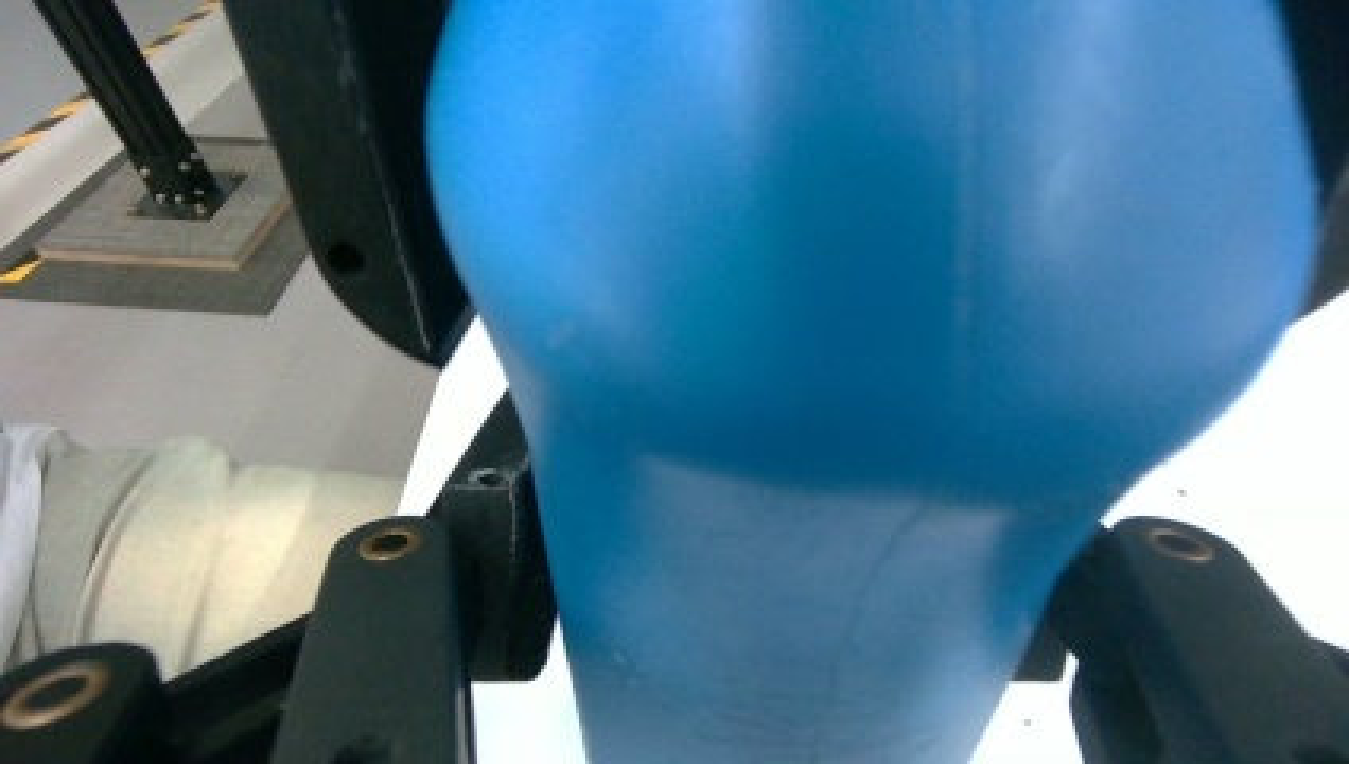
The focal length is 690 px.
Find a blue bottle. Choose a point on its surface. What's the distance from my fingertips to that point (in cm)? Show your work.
Where the fingertips would meet: pixel (728, 422), depth ≈ 11.2 cm
Blue bottle: pixel (882, 243), depth ≈ 3.9 cm
Forward = object depth − fingertip depth = 3.9 − 11.2 = -7.3 cm
Right of the fingertips ≈ 0.3 cm
Down from the fingertips ≈ -1.4 cm
Total distance = √(forward² + right² + down²) = √((-7.3)² + 0.3² + (-1.4)²) = 7.4 cm
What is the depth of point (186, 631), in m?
0.34
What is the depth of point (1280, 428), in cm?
28.0
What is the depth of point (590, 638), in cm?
7.2
